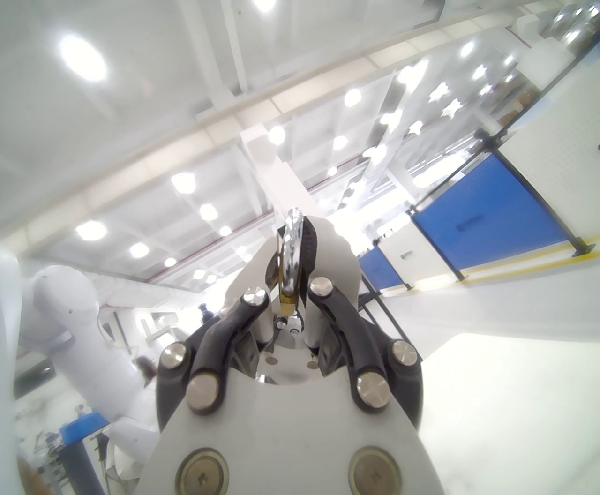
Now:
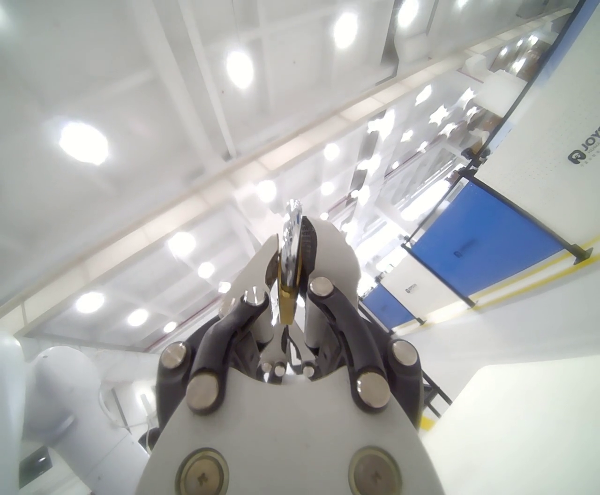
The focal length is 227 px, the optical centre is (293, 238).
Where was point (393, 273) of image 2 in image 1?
[392, 238]
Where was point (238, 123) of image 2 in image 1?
[252, 52]
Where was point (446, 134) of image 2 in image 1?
[480, 97]
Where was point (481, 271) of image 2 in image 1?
[479, 248]
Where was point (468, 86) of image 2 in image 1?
[514, 49]
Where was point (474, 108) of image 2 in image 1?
[515, 75]
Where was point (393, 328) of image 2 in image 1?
[381, 289]
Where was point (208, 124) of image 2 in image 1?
[219, 50]
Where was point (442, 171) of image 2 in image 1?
[465, 140]
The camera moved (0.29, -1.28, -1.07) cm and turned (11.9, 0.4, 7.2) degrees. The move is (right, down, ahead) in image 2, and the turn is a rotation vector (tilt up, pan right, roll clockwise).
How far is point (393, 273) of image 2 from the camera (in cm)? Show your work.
Match in image 1: (392, 238)
Lens distortion: small
Without the rotation = (392, 238) rotated by (-11.9, -0.4, -7.2) degrees = (394, 273)
Disparity in x = 394 - 393 = 1 px, too small to triangulate
Depth ≈ 379.0 cm
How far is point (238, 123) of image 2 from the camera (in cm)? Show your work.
Match in image 1: (252, 52)
Lens distortion: too large to triangulate
Depth ≈ 301.5 cm
